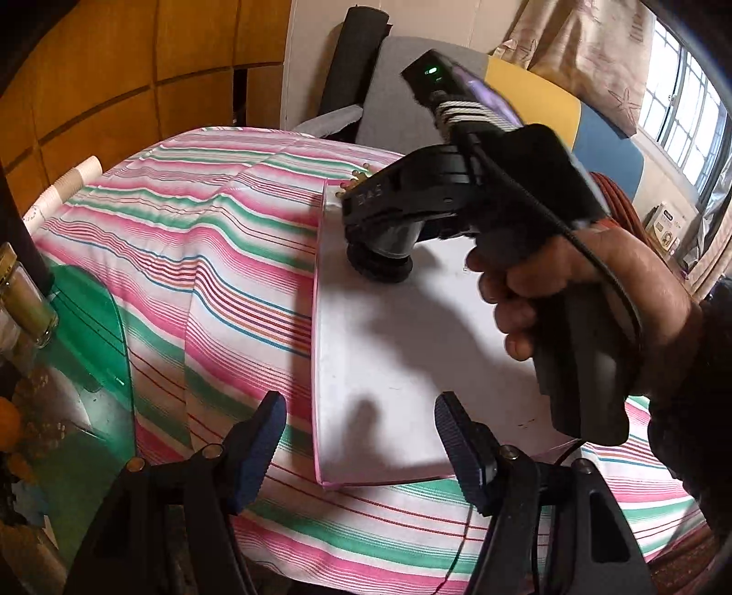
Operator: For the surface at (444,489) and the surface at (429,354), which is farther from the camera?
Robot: The surface at (429,354) is deeper.
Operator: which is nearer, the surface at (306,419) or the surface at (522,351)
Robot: The surface at (522,351) is closer to the camera.
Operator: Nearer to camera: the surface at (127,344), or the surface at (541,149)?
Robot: That's the surface at (541,149).
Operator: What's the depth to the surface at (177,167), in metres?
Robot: 0.351 meters from the camera.
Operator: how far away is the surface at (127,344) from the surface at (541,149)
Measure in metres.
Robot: Roughly 0.262 meters.
